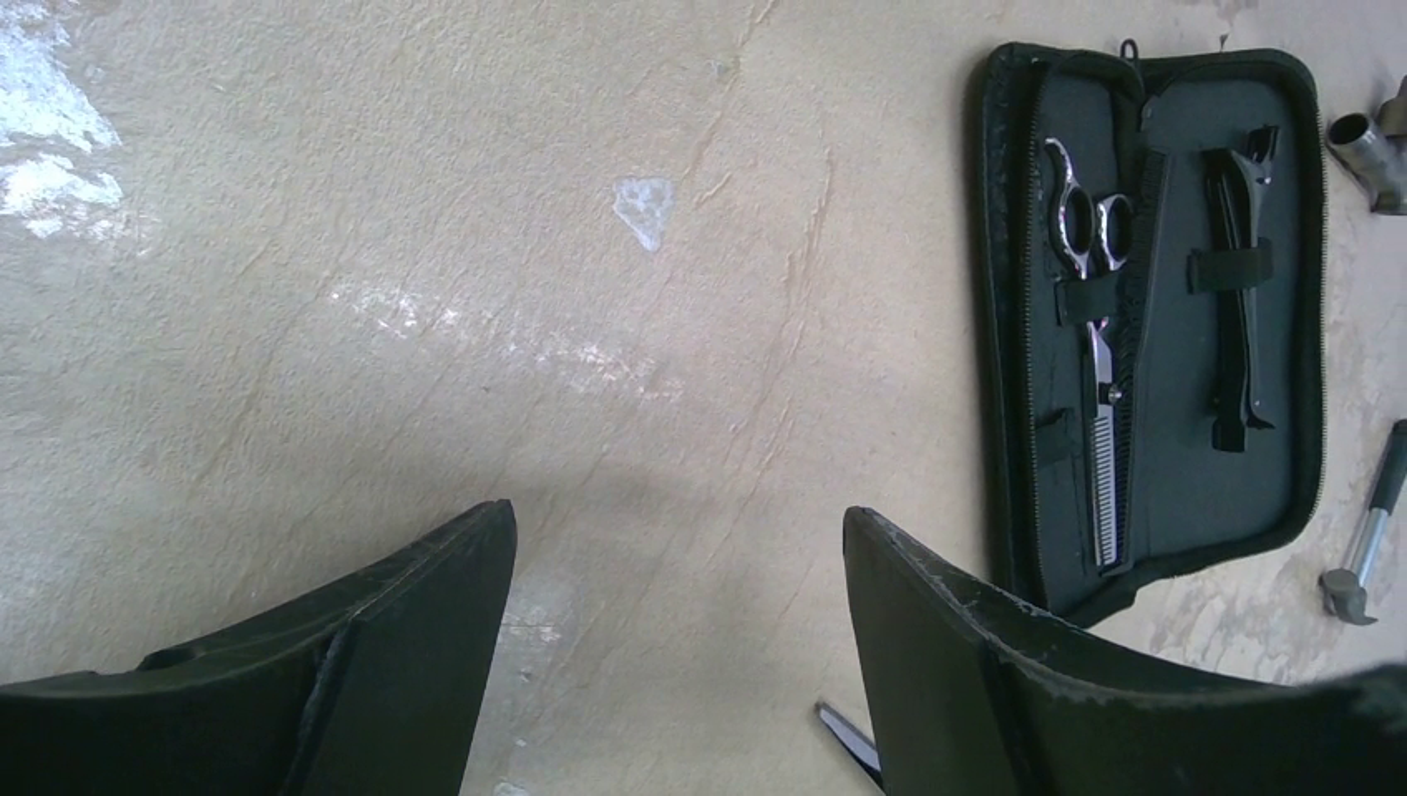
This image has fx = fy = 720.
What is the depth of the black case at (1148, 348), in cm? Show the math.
True span ≈ 21.1 cm
Edges: (1148, 60), (1148, 581)
Span in the image = 581 - 60 = 521 px
Depth = focal length × true span / span in the image = 720 × 21.1 / 521 = 29.2 cm
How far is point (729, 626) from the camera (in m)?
0.196
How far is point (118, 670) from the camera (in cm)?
12.3
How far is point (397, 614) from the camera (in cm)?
9.2
